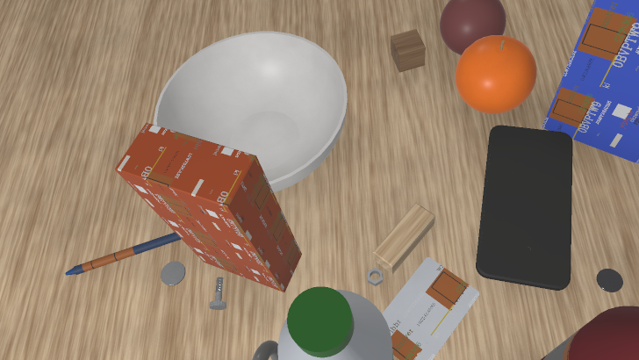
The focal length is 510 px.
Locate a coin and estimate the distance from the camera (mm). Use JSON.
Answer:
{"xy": [609, 280], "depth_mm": 412}

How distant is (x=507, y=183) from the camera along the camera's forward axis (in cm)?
46.0

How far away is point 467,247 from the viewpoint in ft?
1.460

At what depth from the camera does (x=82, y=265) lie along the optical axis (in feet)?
1.577

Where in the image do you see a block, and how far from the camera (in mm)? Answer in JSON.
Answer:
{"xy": [404, 238], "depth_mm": 435}

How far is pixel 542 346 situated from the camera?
1.301 feet

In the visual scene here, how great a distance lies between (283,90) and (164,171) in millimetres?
249

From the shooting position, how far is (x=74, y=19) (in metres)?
0.668

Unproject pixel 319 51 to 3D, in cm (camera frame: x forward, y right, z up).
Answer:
(49.8, 0.1, 12.5)

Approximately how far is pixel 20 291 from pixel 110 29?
1.101 feet

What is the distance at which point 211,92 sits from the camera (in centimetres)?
54.0

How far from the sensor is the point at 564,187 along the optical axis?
0.451m

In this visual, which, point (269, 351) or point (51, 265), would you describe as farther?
point (51, 265)

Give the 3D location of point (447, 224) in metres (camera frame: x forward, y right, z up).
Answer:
(0.458, 0.116, -0.040)

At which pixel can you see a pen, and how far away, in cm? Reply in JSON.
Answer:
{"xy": [123, 254], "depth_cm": 48.1}

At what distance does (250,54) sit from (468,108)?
232 mm

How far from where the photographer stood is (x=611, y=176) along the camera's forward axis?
458 millimetres

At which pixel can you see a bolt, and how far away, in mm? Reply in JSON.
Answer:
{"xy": [218, 297], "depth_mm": 445}

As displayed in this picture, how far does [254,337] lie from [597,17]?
366 mm
